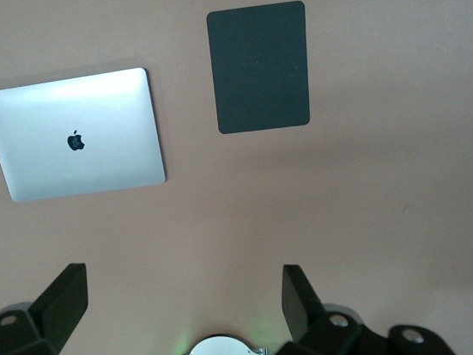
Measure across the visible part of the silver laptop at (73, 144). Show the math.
True span ≈ 21.2 cm
Edge pixels: (63, 79), (81, 193)
Span in the image = √((81 - 63)² + (193 - 79)²) = 115 px
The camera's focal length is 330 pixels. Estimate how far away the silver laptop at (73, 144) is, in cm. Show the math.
Depth = focal length · true span / span in the image = 330 · 21.2 / 115 = 60.8 cm
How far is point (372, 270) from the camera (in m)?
0.668
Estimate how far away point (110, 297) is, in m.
0.694
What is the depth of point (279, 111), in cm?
59.2
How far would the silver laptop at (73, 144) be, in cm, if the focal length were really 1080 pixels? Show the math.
Depth = focal length · true span / span in the image = 1080 · 21.2 / 115 = 199.1 cm
